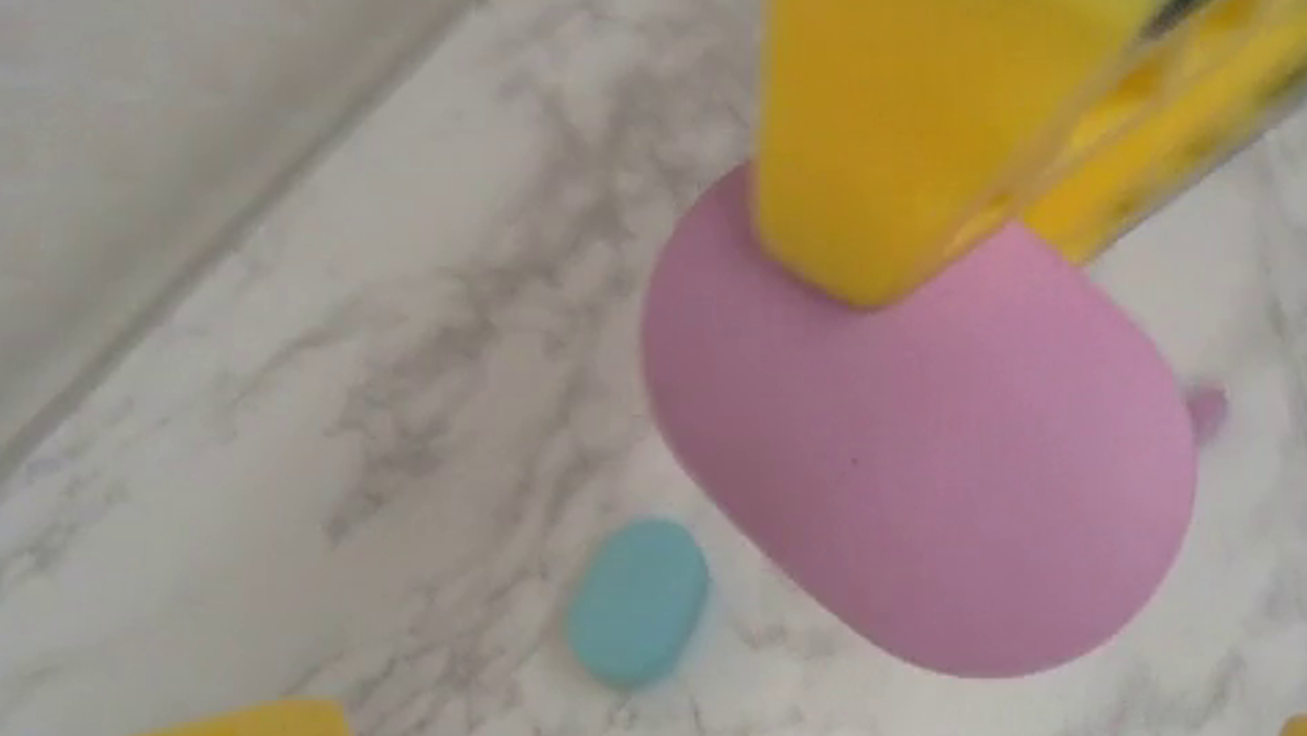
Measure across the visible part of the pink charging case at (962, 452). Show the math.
True span ~ 5.8 cm
Edges: (705, 194), (1130, 620)
Span in the image = sqrt((1130 - 705)**2 + (620 - 194)**2) = 602 px
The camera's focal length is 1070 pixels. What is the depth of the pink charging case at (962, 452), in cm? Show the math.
Distance = focal length * true span / span in the image = 1070 * 5.8 / 602 = 10.3 cm
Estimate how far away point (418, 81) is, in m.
0.58
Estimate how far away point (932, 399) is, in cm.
9.8
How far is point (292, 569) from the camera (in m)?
0.42
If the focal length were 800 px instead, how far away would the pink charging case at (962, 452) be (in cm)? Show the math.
Distance = focal length * true span / span in the image = 800 * 5.8 / 602 = 7.7 cm
